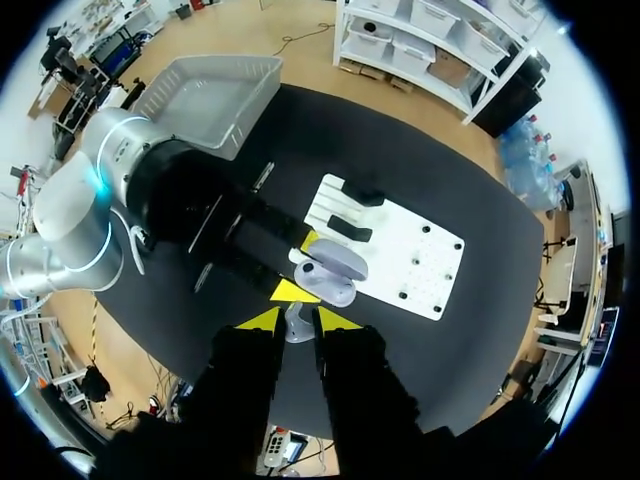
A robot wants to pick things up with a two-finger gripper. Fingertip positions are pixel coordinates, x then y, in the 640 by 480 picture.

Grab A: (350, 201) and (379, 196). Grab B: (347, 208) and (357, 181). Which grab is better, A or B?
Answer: B

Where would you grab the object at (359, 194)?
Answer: [[355, 210], [364, 185]]

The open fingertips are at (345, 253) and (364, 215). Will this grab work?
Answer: Yes

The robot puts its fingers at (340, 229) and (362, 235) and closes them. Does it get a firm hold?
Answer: No

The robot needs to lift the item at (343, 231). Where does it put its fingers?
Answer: [[341, 243], [351, 219]]

